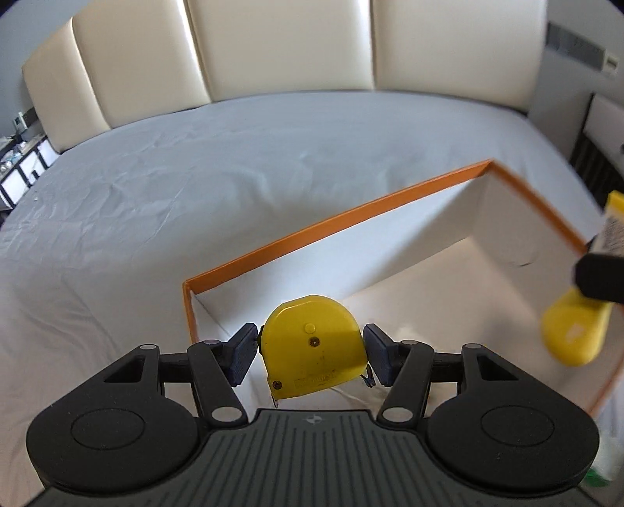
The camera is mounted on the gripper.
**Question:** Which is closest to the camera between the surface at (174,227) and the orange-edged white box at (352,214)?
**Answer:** orange-edged white box at (352,214)

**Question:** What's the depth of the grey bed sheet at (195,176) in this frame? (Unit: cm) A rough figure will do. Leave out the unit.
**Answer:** 50

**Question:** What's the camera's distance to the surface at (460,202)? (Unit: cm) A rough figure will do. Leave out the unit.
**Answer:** 26

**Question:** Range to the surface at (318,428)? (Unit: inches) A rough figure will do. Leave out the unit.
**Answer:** 2

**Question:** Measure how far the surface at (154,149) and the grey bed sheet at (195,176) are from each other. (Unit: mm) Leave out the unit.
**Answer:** 248

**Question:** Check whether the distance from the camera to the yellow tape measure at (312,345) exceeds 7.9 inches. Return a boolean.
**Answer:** false

